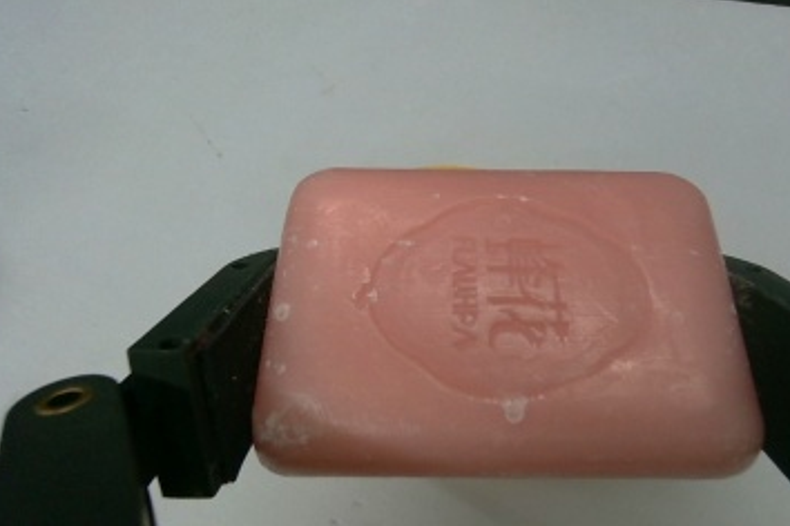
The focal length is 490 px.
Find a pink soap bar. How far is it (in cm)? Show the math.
Pixel: (503, 335)
Edge pixels: (269, 320), (738, 325)
Span in the image = sqrt((738 - 269)^2 + (325 - 320)^2) = 469 px
Physical span: about 7.3 cm
Depth = focal length * physical span / span in the image = 490 * 7.3 / 469 = 7.6 cm
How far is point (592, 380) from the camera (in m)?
0.07
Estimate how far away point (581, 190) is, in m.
0.08
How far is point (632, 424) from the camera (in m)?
0.07
